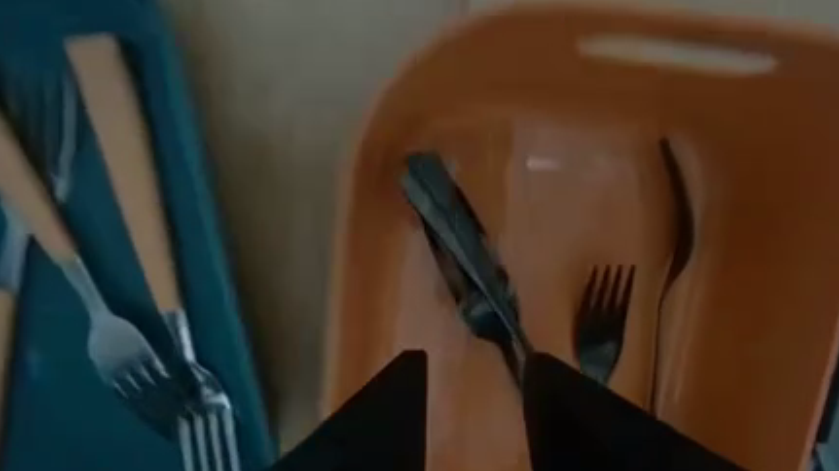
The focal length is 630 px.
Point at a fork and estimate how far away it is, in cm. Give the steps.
Position in the image: (600, 324)
Endpoints: (577, 317), (625, 326)
Apparent size = √((625 - 577)² + (326 - 317)²) = 49 px
Physical size ≈ 2.4 cm
Distance = focal length · physical size / apparent size = 630 · 2.4 / 49 = 30.9 cm
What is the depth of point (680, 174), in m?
0.280
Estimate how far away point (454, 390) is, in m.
0.296
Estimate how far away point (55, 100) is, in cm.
24.4
